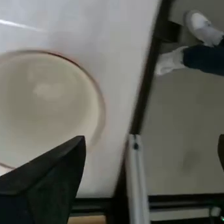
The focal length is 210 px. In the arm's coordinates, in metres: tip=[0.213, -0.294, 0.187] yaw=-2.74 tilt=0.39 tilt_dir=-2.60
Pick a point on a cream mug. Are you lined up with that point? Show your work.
Cream mug: at (30, 107)
Going straight down, the gripper lands at: (87, 85)
Offset right in the image ≈ -0.060 m
Offset up in the image ≈ 0.009 m, after correcting for the viewing angle (in raw pixels, the point is below the landing spot)
Image right, in the arm's axes = (cos(yaw), sin(yaw)) = (cos(-2.74), sin(-2.74)) = (-0.920, -0.391)
Image up, in the arm's axes = (-sin(yaw), cos(yaw)) = (0.391, -0.920)
Move = offset right × image right + offset up × image up = -0.060 × (-0.920, -0.391) + 0.009 × (0.391, -0.920) = (0.059, 0.015) m
Goal = tip + move = (0.213, -0.294) + (0.059, 0.015) = (0.272, -0.279) m
Length of the move = √(0.059² + 0.015²) = 0.061 m
Lined up (within 0.02 m)? 0.061 ≥ 0.02, so no
